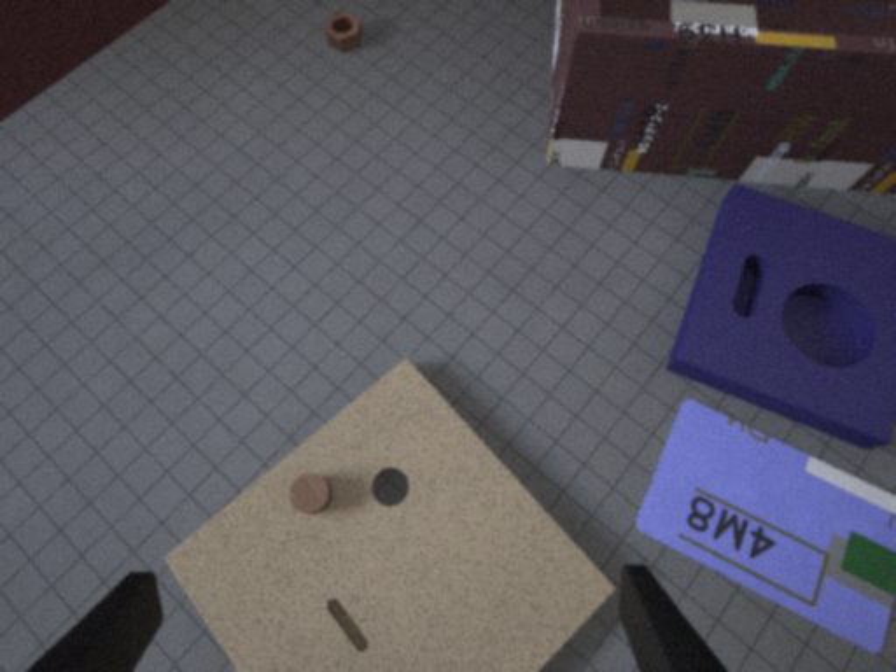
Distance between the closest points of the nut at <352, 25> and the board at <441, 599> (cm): 16.8
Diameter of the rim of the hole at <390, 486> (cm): 1.3
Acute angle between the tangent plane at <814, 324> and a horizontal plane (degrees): 0
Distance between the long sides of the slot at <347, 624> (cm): 0.4
